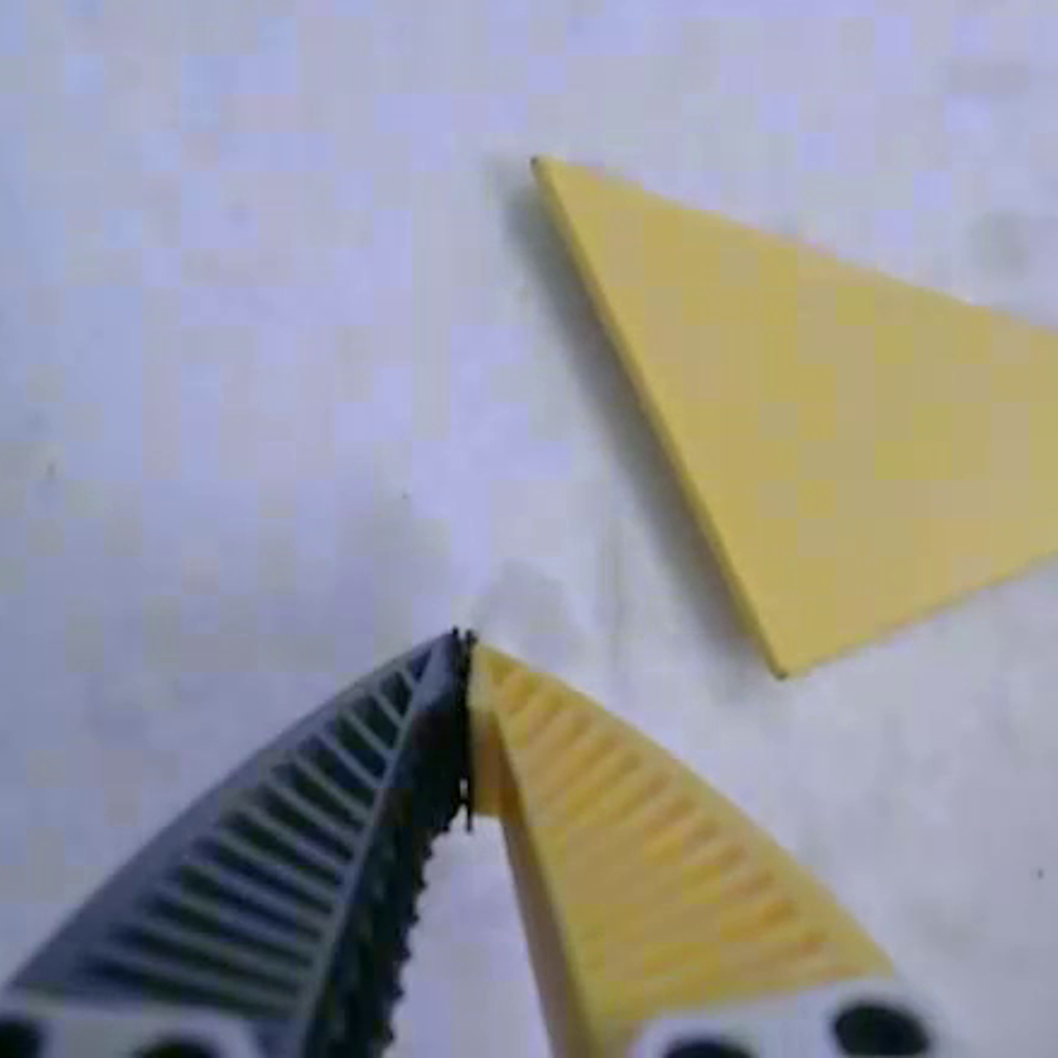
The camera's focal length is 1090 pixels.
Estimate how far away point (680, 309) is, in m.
0.130
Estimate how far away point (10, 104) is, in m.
0.140
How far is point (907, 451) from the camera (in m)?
0.128
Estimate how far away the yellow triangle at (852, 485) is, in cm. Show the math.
Real size: about 4.7 cm
Edges: (788, 670), (920, 290)
Size in pixels = sqrt((920 - 788)^2 + (670 - 290)^2) = 402 px
Depth = focal length * real size / size in pixels = 1090 * 4.7 / 402 = 12.7 cm
